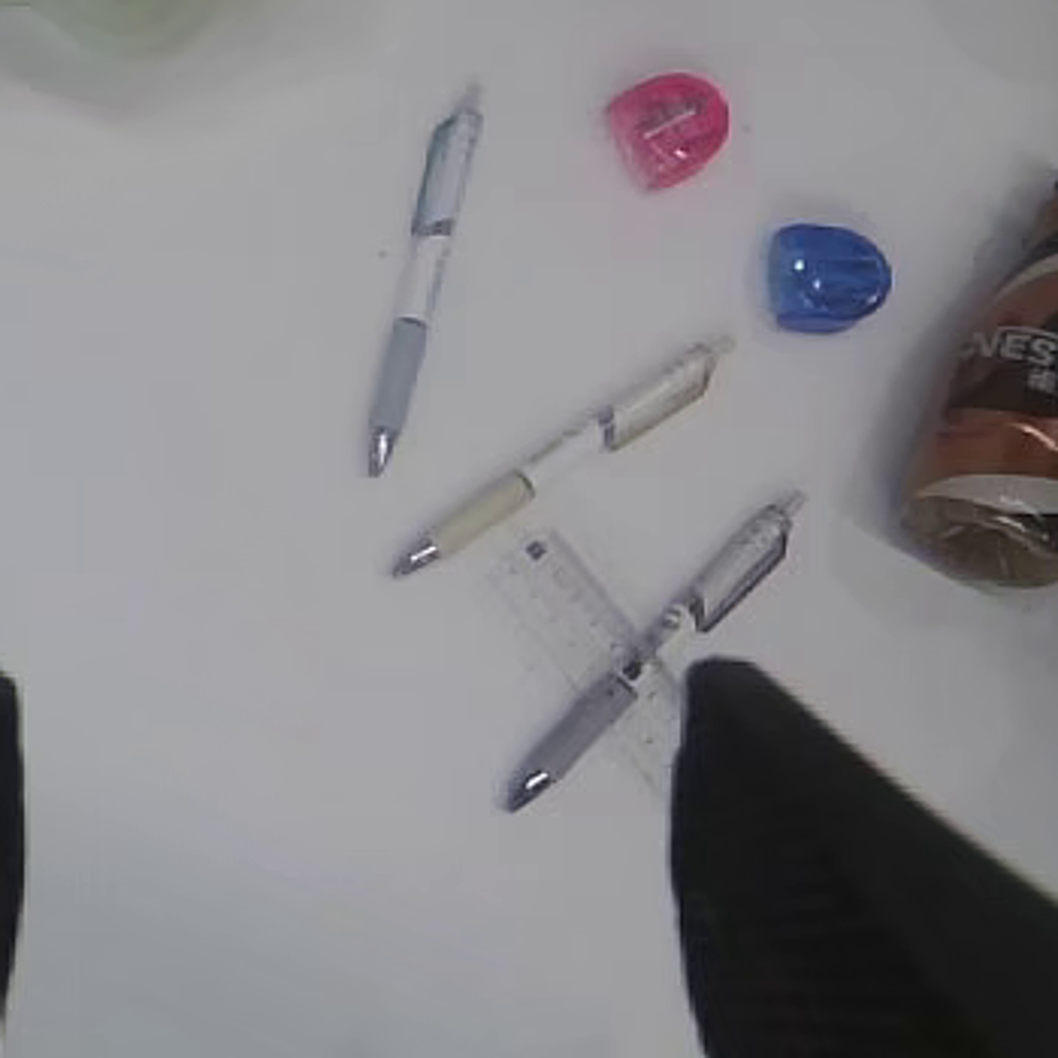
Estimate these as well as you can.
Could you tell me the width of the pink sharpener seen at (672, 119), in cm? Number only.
4.0
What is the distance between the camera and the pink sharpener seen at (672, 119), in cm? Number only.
53.1
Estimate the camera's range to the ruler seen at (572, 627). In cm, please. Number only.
49.0
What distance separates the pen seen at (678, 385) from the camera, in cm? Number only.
51.1
